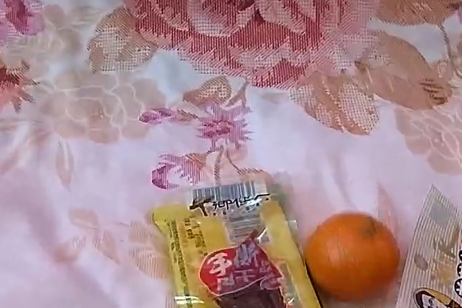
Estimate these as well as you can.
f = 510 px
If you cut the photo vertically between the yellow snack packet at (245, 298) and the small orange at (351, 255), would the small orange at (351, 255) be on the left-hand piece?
no
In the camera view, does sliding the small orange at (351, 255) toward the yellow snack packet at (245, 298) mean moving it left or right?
left
